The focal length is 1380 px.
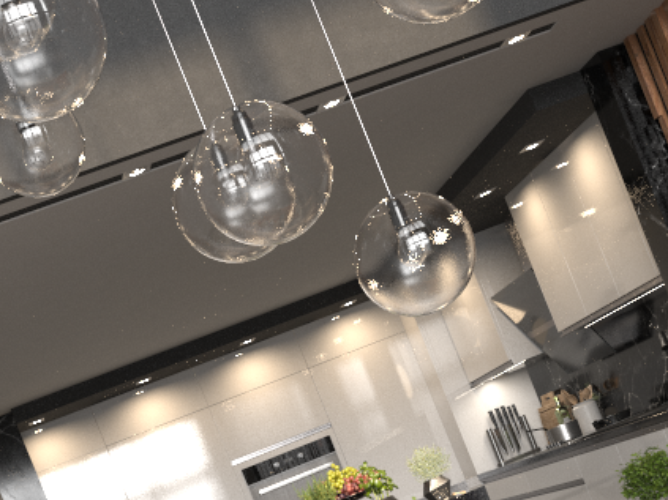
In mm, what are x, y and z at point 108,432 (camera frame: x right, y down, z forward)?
(-1501, 1197, 9128)

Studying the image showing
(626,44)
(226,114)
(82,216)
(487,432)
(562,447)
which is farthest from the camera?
(487,432)

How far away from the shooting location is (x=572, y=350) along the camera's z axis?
27.1ft

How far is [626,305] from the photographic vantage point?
7.20 meters

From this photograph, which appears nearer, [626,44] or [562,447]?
[626,44]

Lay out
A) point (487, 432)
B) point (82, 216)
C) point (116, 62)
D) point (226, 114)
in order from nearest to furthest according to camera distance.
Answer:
1. point (226, 114)
2. point (116, 62)
3. point (82, 216)
4. point (487, 432)

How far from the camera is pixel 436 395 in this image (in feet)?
31.2

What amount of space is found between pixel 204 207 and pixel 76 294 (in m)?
4.05

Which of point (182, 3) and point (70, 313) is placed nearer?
point (182, 3)

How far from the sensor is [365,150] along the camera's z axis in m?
5.99

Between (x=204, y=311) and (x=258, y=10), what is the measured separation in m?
3.42

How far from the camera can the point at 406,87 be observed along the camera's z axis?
533cm

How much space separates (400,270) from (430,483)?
12.7 ft

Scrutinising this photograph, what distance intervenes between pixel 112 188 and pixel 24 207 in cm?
35

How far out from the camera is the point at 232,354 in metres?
9.43

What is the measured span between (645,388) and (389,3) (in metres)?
6.02

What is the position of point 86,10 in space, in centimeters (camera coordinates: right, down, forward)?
(-35, -33, 208)

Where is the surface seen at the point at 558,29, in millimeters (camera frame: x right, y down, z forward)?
(826, -789, 5428)

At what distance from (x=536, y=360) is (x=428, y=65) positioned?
4440mm

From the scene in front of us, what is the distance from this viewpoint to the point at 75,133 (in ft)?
8.66

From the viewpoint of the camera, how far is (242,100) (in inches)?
190

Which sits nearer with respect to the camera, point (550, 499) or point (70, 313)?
point (70, 313)

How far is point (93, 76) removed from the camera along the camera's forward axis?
6.95 ft
